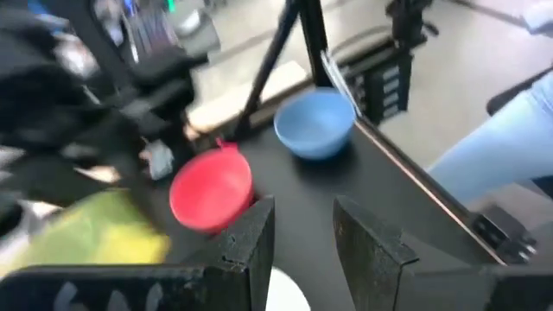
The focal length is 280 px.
the point at x=432, y=78 z-depth: 1.71 m
the point at x=460, y=292 depth (from camera): 0.04 m
shallower of the point at x=473, y=119 and the point at x=183, y=207: the point at x=183, y=207
